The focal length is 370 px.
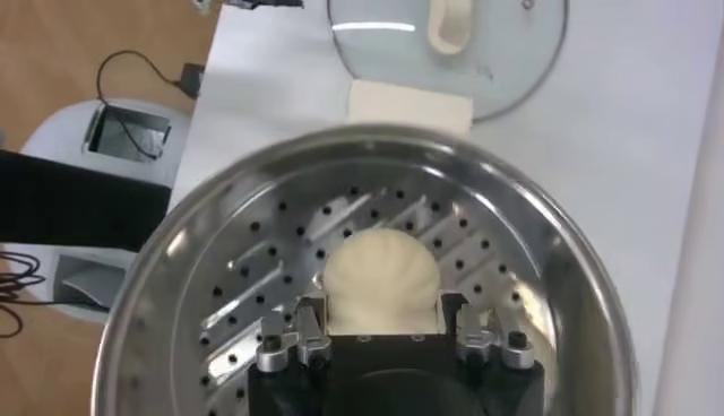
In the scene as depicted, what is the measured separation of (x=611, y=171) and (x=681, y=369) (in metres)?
0.230

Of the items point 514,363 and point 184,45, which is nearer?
point 514,363

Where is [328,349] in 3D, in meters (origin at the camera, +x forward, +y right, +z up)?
(0.149, -0.015, -0.054)

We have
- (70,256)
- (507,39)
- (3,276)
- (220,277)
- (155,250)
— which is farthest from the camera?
(70,256)

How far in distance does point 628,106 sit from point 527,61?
13.3 cm

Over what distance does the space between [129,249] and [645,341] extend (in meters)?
1.014

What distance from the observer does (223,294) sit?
27.3 centimetres

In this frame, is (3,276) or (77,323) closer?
(3,276)

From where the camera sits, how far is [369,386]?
133 mm

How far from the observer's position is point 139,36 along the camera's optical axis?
1.190m

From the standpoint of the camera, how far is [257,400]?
5.42 inches

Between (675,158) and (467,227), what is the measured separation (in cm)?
34.4

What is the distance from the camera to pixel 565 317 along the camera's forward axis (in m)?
0.245

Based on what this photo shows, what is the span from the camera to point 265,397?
0.133m

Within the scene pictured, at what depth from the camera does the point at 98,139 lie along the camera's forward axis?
926 mm

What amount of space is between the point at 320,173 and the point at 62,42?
1.422 meters

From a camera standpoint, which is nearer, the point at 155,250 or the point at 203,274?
the point at 155,250

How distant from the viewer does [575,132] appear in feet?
1.432

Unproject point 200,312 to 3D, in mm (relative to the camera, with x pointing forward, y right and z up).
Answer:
(269, -119, -71)

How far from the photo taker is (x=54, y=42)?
3.906 ft

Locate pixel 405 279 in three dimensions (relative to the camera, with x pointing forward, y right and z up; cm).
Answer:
(22.2, 2.4, -3.9)

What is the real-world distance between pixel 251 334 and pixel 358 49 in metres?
0.331

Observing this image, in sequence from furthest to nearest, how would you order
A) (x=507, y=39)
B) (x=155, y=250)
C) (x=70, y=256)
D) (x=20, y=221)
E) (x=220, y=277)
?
1. (x=70, y=256)
2. (x=20, y=221)
3. (x=507, y=39)
4. (x=220, y=277)
5. (x=155, y=250)
